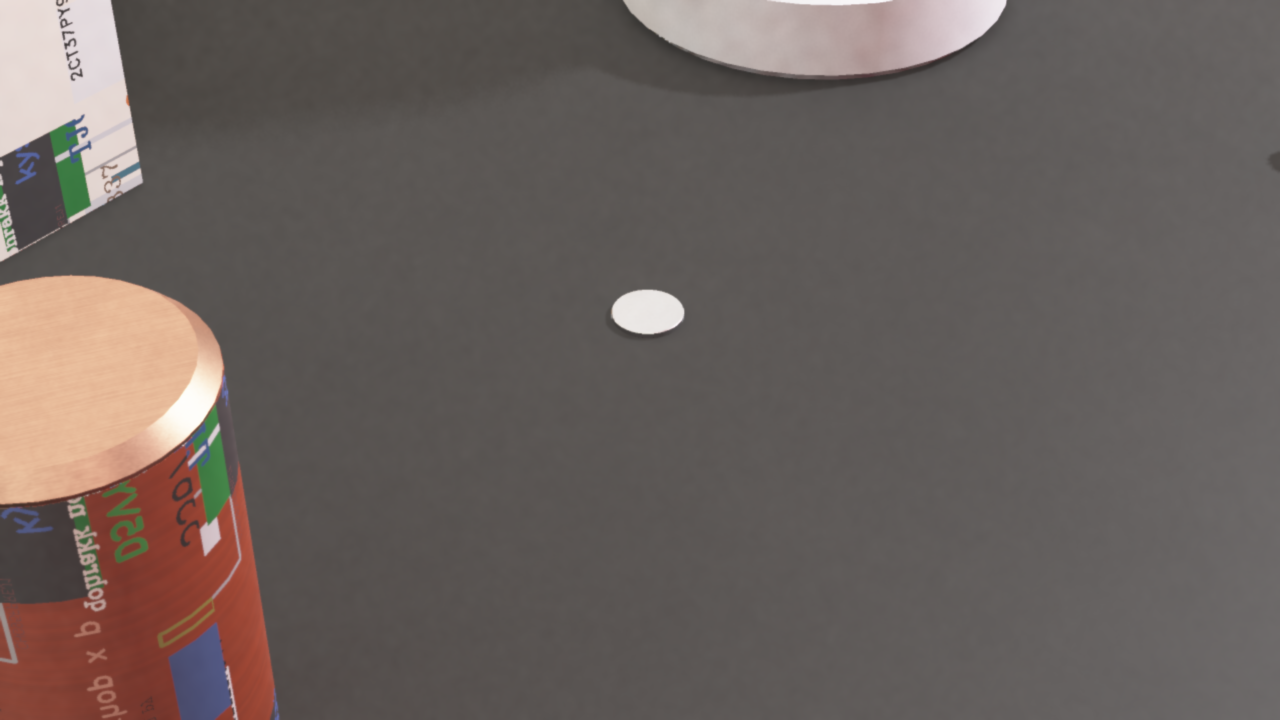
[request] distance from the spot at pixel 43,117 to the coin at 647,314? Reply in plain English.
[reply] Looks like 0.189 m.
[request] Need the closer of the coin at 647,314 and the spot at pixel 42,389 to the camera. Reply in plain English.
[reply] I'd say the spot at pixel 42,389.
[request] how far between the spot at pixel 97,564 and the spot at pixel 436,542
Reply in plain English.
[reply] Roughly 0.158 m in a straight line.
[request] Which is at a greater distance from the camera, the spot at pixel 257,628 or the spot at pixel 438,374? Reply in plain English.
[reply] Looks like the spot at pixel 438,374.
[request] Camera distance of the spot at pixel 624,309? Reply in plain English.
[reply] Estimated at 0.589 m.
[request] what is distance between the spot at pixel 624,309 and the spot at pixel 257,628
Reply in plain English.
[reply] Somewhere around 0.202 m.
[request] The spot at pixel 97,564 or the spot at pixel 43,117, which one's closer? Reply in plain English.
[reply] Should be the spot at pixel 97,564.
